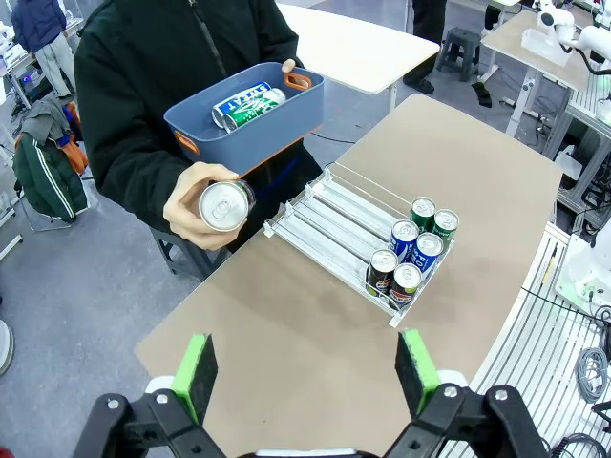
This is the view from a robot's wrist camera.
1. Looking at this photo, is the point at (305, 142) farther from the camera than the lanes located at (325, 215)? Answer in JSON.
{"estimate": true}
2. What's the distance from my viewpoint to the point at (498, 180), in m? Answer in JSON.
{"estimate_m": 0.869}
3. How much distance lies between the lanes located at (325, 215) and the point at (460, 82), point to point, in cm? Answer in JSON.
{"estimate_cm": 268.0}
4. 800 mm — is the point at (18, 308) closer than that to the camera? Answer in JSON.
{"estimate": false}
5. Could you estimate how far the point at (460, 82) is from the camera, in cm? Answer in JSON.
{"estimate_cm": 273.0}
